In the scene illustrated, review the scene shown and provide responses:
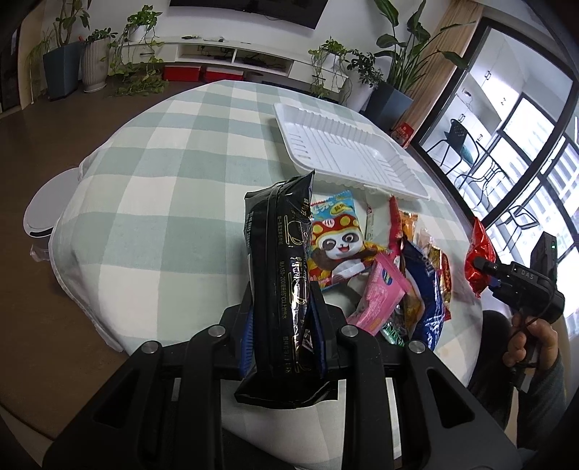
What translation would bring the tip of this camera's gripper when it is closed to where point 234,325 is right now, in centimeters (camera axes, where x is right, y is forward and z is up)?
(-1.9, -4.8, -0.2)

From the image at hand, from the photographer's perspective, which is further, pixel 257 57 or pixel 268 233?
pixel 257 57

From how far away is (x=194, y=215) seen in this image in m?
0.197

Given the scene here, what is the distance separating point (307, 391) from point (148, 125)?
0.355m

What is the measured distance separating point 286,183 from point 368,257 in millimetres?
100

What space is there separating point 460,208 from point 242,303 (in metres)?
2.620

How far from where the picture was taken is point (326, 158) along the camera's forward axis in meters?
0.331

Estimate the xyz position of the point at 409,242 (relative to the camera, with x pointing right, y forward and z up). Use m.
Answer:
(0.120, 0.187, -0.010)

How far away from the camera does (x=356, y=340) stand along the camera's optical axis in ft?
0.233

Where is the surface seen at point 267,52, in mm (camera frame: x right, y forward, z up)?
(-120, 1395, 1476)

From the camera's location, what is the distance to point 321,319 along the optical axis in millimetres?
86

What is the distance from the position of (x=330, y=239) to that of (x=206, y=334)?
13.8 centimetres

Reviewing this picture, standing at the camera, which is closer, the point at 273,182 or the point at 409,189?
the point at 273,182

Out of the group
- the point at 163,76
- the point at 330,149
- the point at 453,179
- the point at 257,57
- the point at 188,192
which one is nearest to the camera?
the point at 188,192

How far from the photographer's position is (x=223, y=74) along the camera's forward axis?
1545 mm

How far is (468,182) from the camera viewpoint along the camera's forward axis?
226.7cm

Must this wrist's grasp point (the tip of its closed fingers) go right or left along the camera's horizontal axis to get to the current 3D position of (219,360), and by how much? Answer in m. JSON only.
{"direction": "left", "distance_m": 0.021}

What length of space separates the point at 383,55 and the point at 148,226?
2.586 m

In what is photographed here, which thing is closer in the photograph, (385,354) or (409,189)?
(385,354)

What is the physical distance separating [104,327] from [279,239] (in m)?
0.158

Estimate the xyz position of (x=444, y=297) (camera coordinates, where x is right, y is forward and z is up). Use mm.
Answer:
(199, 212, -80)

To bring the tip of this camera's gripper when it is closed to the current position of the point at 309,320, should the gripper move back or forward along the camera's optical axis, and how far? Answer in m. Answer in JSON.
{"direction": "back", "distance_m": 0.035}

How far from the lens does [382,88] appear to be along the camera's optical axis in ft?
5.676

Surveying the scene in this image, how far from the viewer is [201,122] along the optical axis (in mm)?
297

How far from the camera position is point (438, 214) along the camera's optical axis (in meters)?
0.375

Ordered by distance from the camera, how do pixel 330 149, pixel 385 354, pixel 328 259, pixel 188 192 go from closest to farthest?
pixel 385 354, pixel 328 259, pixel 188 192, pixel 330 149

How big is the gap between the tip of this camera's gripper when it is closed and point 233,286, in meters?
0.055
